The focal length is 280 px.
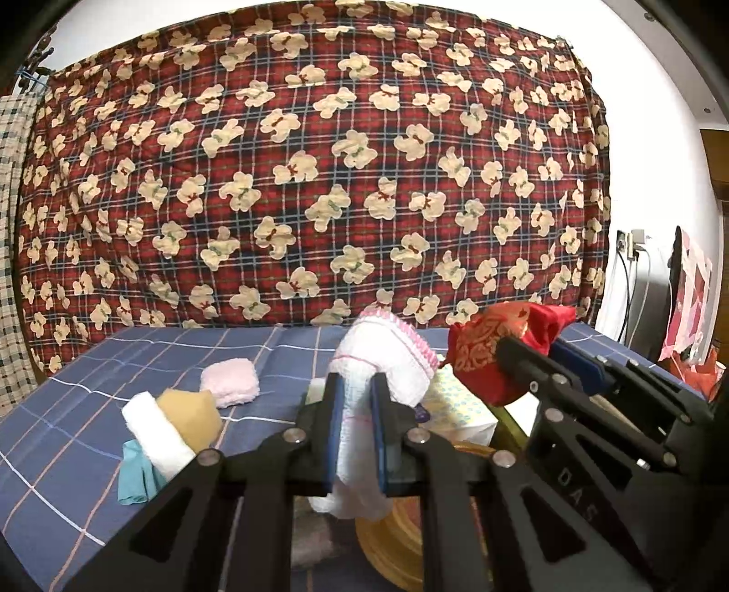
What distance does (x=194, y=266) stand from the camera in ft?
1.45

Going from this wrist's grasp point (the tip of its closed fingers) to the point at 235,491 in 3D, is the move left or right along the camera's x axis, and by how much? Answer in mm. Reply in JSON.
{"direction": "left", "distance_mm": 34}

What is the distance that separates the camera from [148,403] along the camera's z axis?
0.16 m

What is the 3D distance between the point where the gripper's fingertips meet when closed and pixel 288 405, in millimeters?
187

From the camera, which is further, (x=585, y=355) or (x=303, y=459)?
(x=585, y=355)

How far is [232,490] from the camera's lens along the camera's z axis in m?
0.06

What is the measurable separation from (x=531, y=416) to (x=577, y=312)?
64.4cm

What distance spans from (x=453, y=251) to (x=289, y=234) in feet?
1.02

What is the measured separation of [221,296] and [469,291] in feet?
1.62

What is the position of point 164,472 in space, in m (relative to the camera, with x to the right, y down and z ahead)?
(-0.144, 0.120, 0.145)

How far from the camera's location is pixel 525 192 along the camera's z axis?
498 mm

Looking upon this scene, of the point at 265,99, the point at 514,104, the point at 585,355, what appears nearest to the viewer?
the point at 585,355

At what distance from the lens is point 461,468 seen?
6.0 centimetres

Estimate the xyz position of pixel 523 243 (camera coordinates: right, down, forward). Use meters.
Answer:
(0.373, -0.153, 0.531)

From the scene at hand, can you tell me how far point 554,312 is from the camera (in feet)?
0.41

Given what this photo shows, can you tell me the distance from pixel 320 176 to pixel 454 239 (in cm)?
27.8

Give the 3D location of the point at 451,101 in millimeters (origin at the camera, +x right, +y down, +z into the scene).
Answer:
(182, -403, 400)

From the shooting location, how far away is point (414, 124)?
41.3cm

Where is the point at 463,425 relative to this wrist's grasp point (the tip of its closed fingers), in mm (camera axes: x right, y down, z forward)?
(81, 51, 57)

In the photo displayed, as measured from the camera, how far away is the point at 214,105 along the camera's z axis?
367 millimetres

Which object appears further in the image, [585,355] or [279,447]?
[585,355]

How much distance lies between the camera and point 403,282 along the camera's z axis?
52.1cm

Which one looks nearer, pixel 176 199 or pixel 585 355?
pixel 585 355

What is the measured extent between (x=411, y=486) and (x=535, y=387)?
75 millimetres

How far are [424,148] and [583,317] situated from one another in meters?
0.62

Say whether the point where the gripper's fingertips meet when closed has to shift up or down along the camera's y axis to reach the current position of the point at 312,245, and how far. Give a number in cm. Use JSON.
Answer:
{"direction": "up", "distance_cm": 14.8}

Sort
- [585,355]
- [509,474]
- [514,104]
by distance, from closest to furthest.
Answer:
[509,474] < [585,355] < [514,104]
